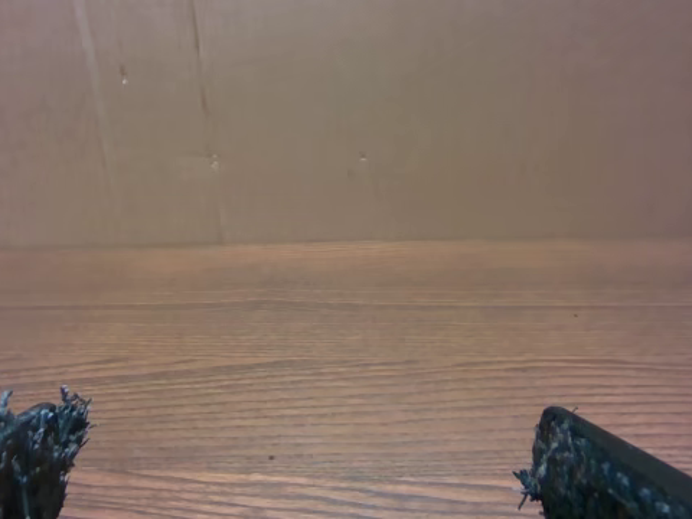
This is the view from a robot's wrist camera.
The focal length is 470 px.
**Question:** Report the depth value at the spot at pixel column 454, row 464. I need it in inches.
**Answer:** 12.2 in

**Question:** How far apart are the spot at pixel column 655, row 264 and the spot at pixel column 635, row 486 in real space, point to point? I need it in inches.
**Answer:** 22.6 in

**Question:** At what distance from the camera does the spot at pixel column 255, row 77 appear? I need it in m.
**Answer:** 0.555 m

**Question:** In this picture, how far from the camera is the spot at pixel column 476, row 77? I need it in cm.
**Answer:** 55.4 cm

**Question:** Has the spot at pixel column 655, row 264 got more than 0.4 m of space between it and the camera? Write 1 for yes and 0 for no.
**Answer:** 1

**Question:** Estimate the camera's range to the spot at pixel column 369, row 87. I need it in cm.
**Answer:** 55.9 cm

